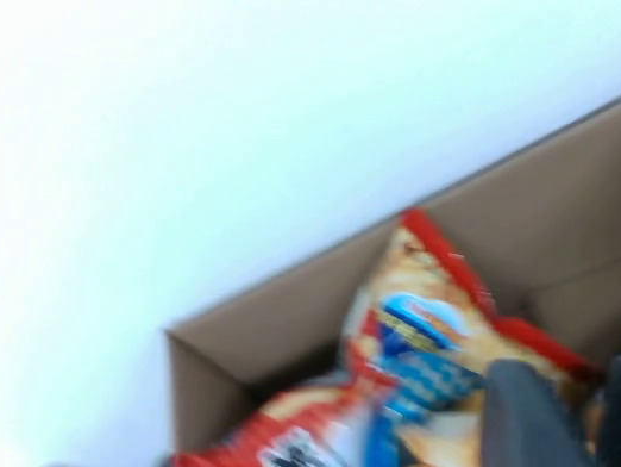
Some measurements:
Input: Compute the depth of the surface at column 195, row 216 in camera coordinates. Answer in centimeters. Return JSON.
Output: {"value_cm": 40.8}
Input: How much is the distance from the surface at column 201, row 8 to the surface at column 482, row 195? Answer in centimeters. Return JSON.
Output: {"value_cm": 19.5}
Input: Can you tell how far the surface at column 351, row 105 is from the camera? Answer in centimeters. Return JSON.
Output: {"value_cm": 37.2}
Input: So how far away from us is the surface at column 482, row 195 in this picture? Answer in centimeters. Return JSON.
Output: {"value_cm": 41.9}
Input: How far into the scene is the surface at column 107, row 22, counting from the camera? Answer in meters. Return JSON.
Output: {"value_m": 0.316}
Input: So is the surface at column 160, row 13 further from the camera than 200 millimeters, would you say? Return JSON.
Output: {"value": true}
